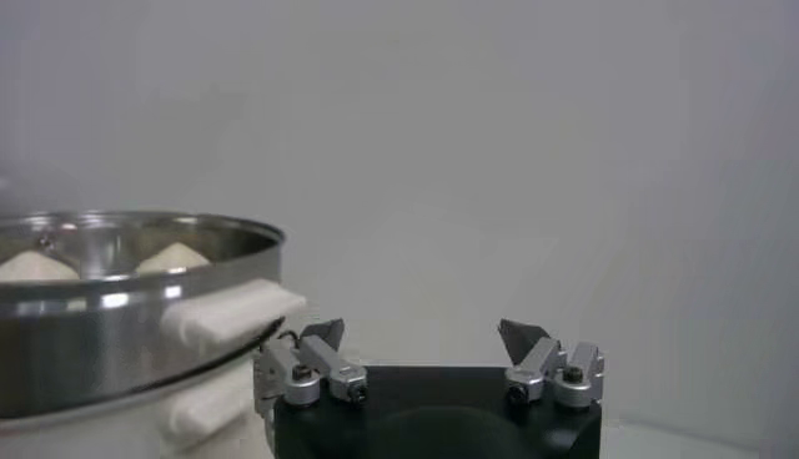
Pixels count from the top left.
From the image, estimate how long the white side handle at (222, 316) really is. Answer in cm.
Around 8 centimeters.
